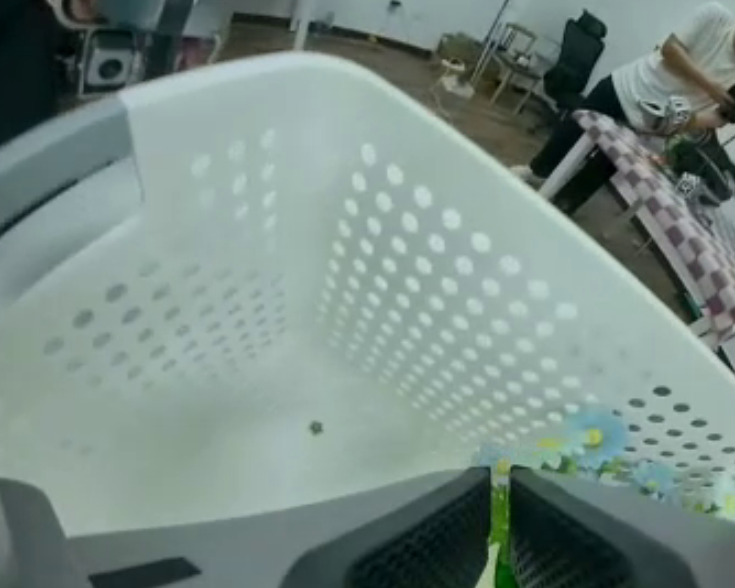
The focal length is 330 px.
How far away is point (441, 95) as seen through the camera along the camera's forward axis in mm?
2324

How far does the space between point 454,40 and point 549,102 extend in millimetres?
1107

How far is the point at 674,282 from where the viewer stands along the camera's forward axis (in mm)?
1954

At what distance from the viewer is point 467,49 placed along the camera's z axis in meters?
2.446

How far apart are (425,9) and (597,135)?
223.2 cm

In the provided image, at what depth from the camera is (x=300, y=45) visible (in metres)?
1.699

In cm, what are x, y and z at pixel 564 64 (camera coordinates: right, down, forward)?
(147.3, -197.6, 210.4)

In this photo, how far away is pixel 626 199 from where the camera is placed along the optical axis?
2298mm

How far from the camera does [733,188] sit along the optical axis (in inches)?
30.07

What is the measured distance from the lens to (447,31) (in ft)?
8.074

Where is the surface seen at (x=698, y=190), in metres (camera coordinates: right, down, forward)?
(1.219, -0.429, 0.811)

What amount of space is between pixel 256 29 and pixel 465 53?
170.4cm

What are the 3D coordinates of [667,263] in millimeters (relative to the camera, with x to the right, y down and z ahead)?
(2457, -284, 1995)

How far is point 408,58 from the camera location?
102.16 inches

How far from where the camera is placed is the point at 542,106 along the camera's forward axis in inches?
106.86
